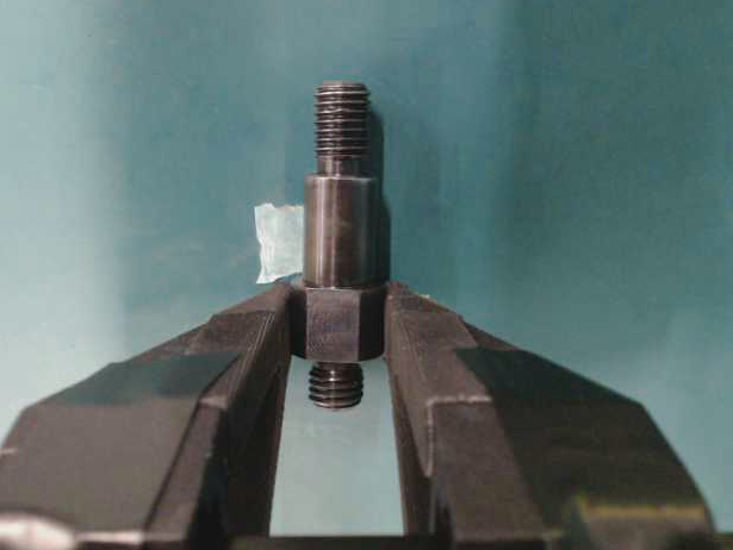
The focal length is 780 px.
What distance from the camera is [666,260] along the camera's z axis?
0.141 m

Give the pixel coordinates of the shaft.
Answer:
(340,227)

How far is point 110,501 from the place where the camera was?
62 mm

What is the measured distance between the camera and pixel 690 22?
12.9 centimetres

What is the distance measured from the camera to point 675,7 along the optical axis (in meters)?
0.128

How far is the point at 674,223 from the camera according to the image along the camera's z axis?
0.139 m

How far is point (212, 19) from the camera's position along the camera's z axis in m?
0.123
